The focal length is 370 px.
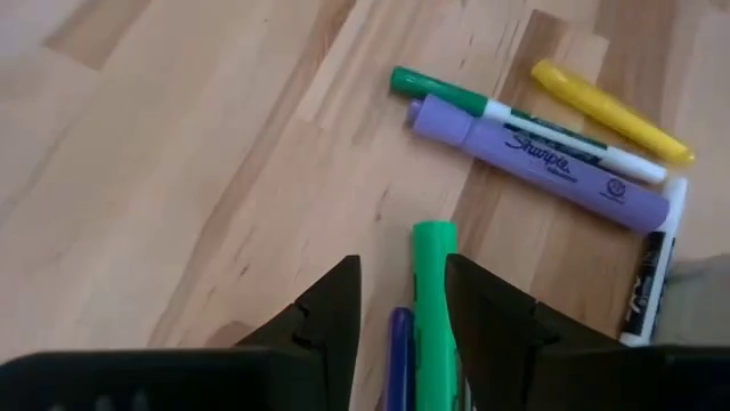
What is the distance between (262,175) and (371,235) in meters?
0.055

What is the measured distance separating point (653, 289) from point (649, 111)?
9.0 centimetres

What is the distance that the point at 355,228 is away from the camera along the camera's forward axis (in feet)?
0.531

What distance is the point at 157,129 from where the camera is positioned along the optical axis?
0.549 feet

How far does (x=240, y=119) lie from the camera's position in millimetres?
171

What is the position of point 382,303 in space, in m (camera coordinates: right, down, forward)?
(0.004, 0.040, 0.156)

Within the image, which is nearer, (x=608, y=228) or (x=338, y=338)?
(x=338, y=338)

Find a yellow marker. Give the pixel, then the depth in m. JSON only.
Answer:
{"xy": [610, 111], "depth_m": 0.171}

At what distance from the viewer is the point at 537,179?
0.161m

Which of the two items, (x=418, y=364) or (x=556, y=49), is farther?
(x=556, y=49)

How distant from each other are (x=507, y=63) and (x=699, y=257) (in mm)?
126

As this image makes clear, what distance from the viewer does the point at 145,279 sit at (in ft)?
0.499

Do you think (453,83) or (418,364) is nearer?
(418,364)

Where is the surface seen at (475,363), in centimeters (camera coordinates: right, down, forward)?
(2.3, 3.5, 8.3)

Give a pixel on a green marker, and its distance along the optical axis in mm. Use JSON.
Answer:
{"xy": [434, 308], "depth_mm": 137}

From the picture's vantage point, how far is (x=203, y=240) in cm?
15.7

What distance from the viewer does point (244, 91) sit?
6.84 inches

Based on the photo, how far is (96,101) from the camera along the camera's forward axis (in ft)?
0.554

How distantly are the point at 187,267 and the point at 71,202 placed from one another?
0.059 meters

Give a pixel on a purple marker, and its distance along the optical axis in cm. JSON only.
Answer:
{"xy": [536, 162], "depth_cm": 15.9}
